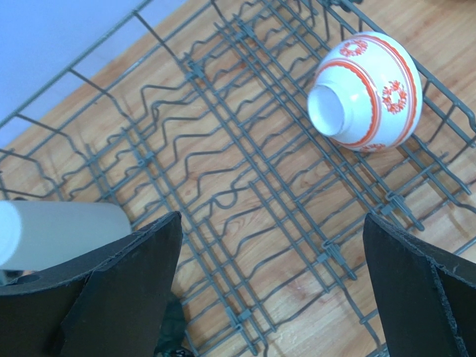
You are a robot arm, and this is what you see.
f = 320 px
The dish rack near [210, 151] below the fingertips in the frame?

no

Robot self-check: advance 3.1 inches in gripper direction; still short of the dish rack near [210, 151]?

yes

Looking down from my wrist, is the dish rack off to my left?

yes

